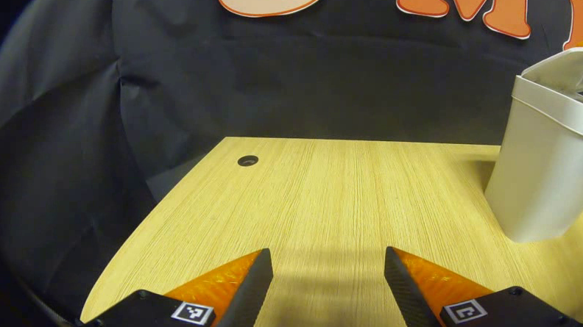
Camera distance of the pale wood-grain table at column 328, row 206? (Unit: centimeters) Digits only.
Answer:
36.2
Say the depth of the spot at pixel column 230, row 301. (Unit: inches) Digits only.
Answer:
3.4
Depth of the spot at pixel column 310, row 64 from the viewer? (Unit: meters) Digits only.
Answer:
0.457
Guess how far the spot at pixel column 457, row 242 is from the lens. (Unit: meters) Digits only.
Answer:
0.267
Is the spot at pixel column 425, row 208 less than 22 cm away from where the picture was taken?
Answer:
nope
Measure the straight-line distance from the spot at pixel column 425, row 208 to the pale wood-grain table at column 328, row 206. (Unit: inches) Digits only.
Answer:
6.6
